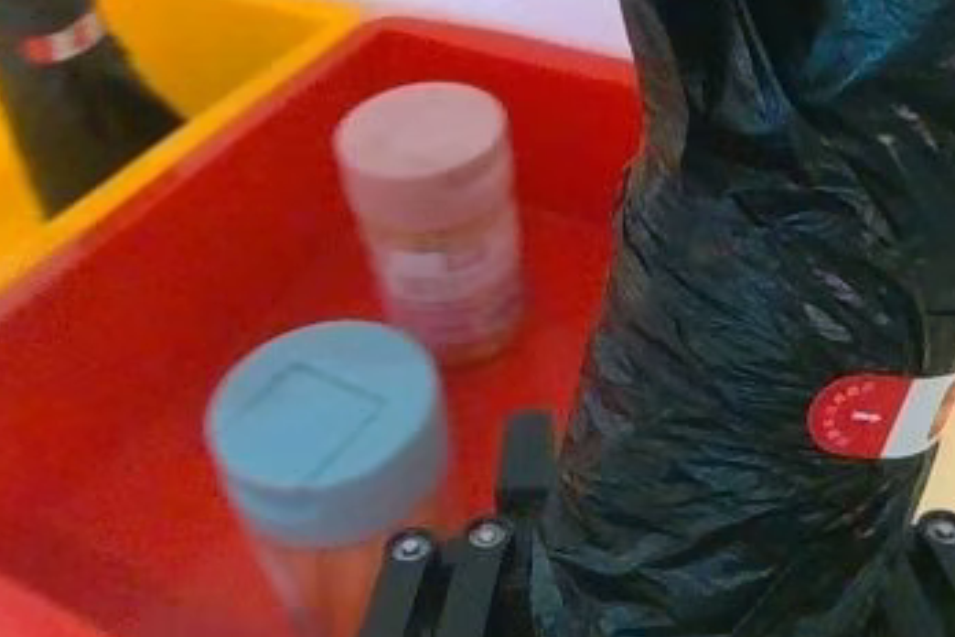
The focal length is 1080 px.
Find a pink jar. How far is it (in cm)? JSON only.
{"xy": [423, 155], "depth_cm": 30.9}
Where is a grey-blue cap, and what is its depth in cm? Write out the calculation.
Pixel: (327, 418)
Edges: (219, 462), (442, 406)
Apparent size = sqrt((442 - 219)^2 + (462 - 406)^2) = 230 px
True size ≈ 4.7 cm
Distance = focal length * true size / apparent size = 1080 * 4.7 / 230 = 22.1 cm
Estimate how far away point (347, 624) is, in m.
0.25
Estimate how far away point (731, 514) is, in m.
0.10
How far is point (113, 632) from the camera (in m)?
0.28
